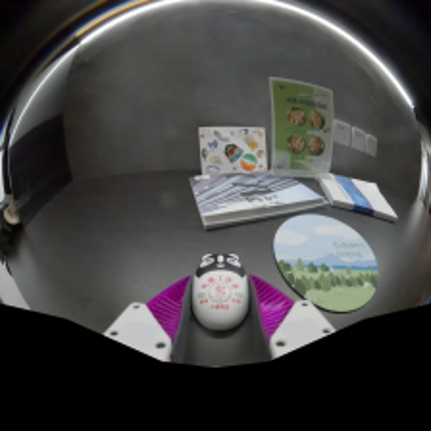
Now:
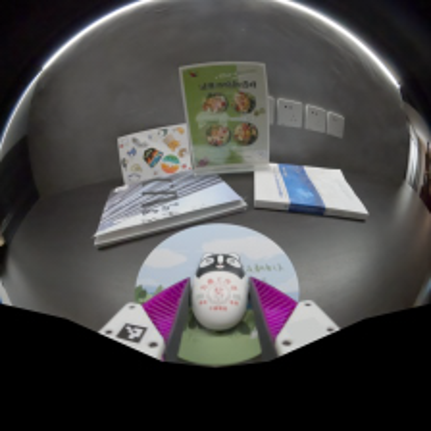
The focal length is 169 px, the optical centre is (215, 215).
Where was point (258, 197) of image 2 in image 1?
[334, 197]
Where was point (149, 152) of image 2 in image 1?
[230, 148]
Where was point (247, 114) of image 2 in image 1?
[318, 130]
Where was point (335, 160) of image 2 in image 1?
[370, 175]
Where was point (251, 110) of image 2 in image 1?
[321, 127]
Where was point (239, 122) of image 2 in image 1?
[313, 135]
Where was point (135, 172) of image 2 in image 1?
[215, 164]
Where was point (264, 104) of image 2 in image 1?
[330, 124]
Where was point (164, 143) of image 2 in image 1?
[245, 142]
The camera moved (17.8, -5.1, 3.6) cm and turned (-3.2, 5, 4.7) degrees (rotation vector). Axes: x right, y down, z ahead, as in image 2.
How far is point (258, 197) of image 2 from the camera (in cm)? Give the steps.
Match in image 1: (334, 197)
Lens distortion: too large to triangulate
Depth by eye ≈ 33.6 cm
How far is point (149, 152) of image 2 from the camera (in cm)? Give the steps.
Match in image 1: (230, 148)
Lens distortion: too large to triangulate
Depth by eye ≈ 43.9 cm
